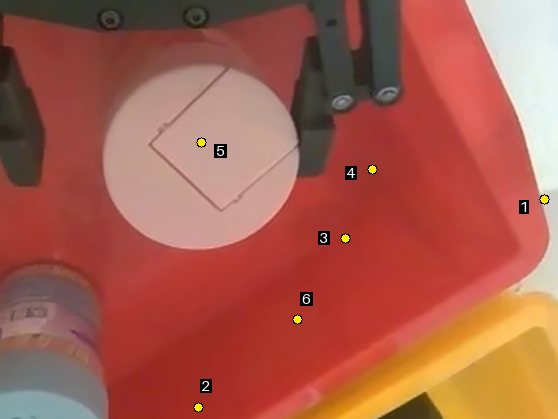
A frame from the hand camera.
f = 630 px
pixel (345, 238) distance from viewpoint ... 265 millimetres
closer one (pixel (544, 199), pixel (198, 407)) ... Pixel (198, 407)
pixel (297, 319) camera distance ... 244 millimetres
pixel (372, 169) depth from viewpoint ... 262 millimetres
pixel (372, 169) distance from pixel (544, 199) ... 85 millimetres
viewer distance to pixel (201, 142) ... 156 millimetres
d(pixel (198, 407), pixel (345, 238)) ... 91 millimetres
